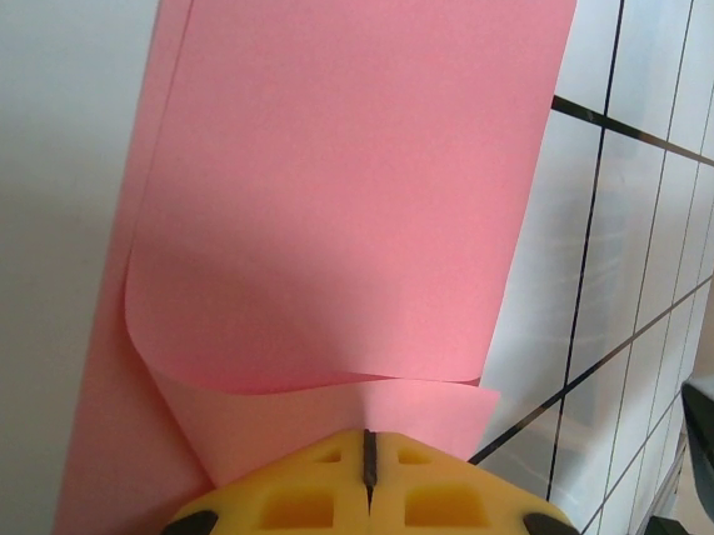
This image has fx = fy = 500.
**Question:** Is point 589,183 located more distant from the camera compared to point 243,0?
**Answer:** yes

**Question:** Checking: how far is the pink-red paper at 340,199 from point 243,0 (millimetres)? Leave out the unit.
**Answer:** 32

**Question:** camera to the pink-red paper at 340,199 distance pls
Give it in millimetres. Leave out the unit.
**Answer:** 82

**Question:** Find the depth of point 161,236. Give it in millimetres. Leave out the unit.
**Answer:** 61

